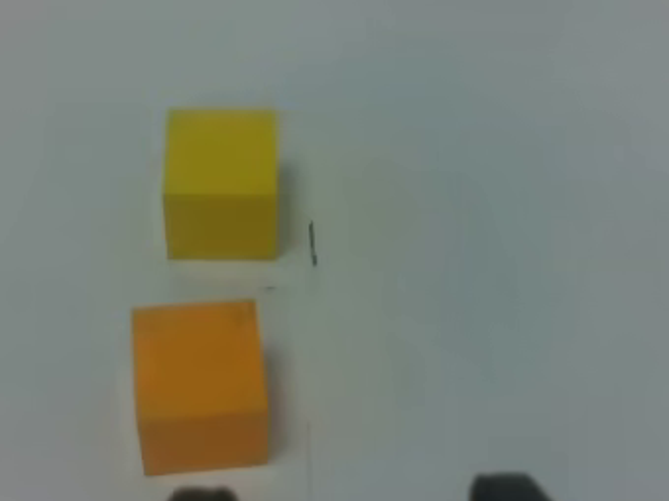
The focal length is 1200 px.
- the spot at <103, 134> camera range: 46 cm
- the spot at <48, 380> depth: 39 cm
- the spot at <30, 415> range from camera: 38 cm
- camera depth of the spot at <544, 2>: 52 cm
- camera depth of the spot at <650, 358>: 41 cm
- the spot at <244, 368> depth value: 36 cm
